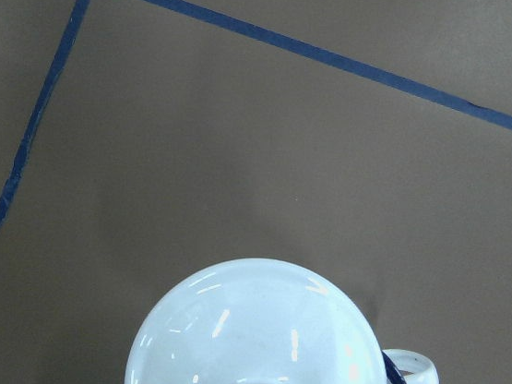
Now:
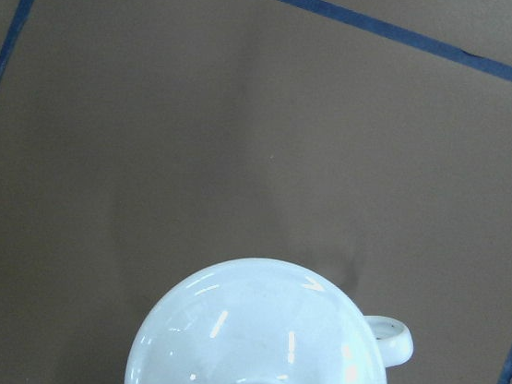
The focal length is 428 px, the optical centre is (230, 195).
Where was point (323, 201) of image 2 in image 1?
[345, 241]
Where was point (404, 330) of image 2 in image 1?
[430, 365]
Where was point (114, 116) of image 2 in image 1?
[148, 162]
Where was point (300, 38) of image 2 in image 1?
[321, 90]
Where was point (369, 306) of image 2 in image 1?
[390, 339]
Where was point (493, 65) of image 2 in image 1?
[496, 115]
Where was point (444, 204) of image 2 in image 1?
[455, 242]
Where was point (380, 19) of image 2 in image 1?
[394, 73]
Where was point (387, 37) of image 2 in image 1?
[401, 89]
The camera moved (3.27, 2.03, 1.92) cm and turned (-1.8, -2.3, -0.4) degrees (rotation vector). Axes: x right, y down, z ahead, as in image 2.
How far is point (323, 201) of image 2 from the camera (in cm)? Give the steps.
Same point in image 1: (345, 241)
Lens distortion: small
Without the rotation = (345, 241) rotated by (1.8, 2.3, 0.4) degrees = (363, 229)
Disparity in x = 363 - 323 = 40 px
Pixels from centre = 363 - 230 = 133 px
Depth = (focal length × move right - pixels from centre × move ahead) / disparity = (428 × 3.27 - 133 × 1.92) / 40 = (1399.56 - 255.36) / 40 = 1144.2 / 40 = 28.6 cm
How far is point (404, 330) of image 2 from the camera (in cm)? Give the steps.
Same point in image 1: (430, 365)
Lens distortion: small
Without the rotation = (430, 365) rotated by (1.8, 2.3, 0.4) degrees = (448, 354)
Disparity in x = 448 - 404 = 44 px
Pixels from centre = 448 - 230 = 218 px
Depth = (focal length × move right - pixels from centre × move ahead) / disparity = (428 × 3.27 - 218 × 1.92) / 44 = (1399.56 - 418.56) / 44 = 981 / 44 = 22.3 cm
